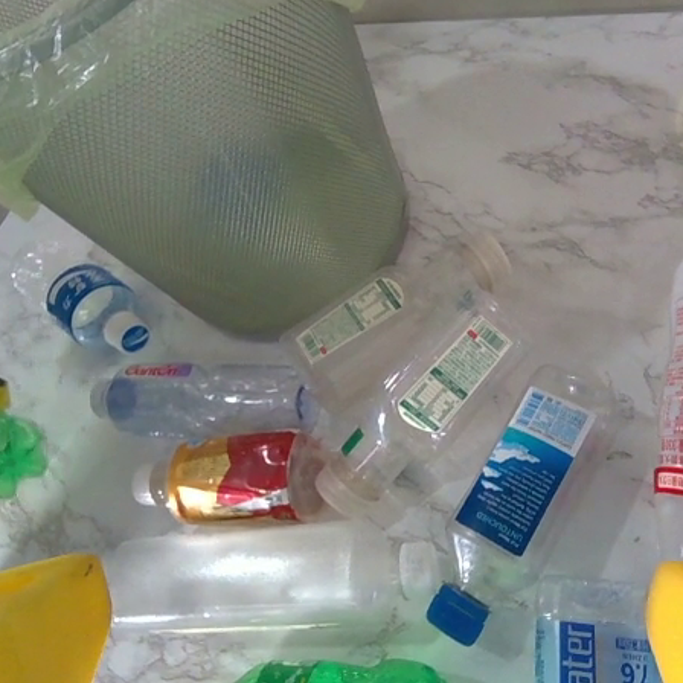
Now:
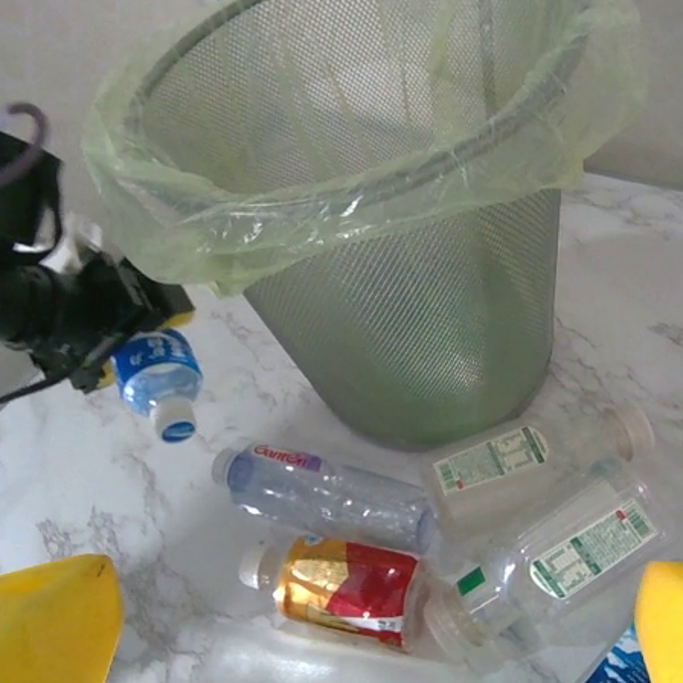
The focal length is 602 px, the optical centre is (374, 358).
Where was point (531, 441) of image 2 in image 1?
[386, 290]
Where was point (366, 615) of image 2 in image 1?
[254, 496]
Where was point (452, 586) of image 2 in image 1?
[338, 451]
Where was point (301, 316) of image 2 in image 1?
[95, 207]
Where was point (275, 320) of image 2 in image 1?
[80, 223]
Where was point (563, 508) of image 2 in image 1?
[420, 344]
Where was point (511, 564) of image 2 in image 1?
[382, 412]
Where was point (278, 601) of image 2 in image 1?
[173, 509]
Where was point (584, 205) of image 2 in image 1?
[423, 55]
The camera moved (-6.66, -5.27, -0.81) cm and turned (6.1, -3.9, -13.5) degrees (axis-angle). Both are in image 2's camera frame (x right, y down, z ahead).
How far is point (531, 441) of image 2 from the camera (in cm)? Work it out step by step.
Match in image 1: (386, 290)
Lens distortion: small
Corrected for the turn = (386, 290) rotated by (-6.1, 3.9, 13.5) degrees = (435, 363)
Parallax in x = 435 - 531 = -96 px
Pixels from centre = 435 - 374 = 61 px
Depth = (focal length × move right - pixels from centre × move ahead) / parallax = (602 × (-6.66) - 61 × (-0.81)) / (-96) = (-4009.32 - (-49.41)) / (-96) = -3959.91 / (-96) = 41.2 cm
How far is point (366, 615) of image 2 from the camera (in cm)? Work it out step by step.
Match in image 1: (254, 496)
Lens distortion: small
Corrected for the turn = (254, 496) rotated by (-6.1, 3.9, 13.5) degrees = (256, 535)
Parallax in x = 256 - 366 = -110 px
Pixels from centre = 256 - 374 = -118 px
Depth = (focal length × move right - pixels from centre × move ahead) / parallax = (602 × (-6.66) - (-118) × (-0.81)) / (-110) = (-4009.32 - 95.58) / (-110) = -4104.9 / (-110) = 37.3 cm
